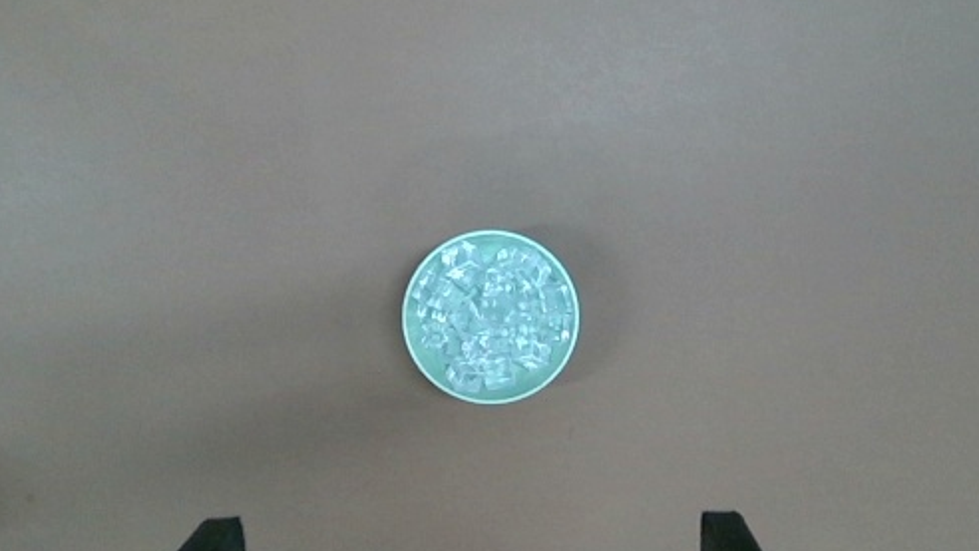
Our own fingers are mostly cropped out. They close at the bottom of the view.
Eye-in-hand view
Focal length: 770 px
Depth-wise, along the approach, the green bowl at (430, 363) lies in front of the fingers by 42.7 cm.
The left/right gap between the gripper fingers and the green bowl at (430, 363) measures 5.9 cm to the left.
